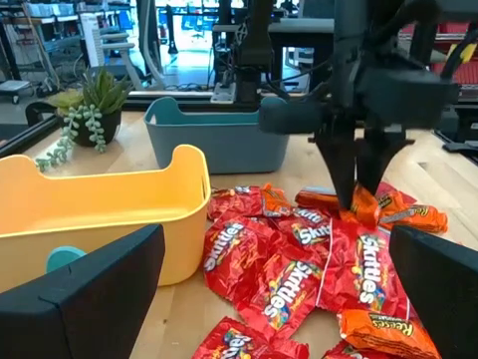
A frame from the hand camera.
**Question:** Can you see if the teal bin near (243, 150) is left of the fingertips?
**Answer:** yep

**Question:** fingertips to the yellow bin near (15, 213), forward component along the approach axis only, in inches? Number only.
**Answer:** 7.6

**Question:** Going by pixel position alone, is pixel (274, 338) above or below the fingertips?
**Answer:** below

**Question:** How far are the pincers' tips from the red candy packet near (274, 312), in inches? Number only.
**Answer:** 6.3

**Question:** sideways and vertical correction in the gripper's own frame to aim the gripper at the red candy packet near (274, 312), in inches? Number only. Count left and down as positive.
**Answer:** -0.2, +4.8

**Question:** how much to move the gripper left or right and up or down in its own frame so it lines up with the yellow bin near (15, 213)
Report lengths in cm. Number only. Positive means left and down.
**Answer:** +25.0, +8.3

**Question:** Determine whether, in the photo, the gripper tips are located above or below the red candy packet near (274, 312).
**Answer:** above

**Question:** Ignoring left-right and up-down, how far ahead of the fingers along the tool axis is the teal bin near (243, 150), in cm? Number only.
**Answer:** 32.7

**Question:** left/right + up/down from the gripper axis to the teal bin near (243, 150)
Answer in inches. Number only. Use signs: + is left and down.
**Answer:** +1.0, +2.0

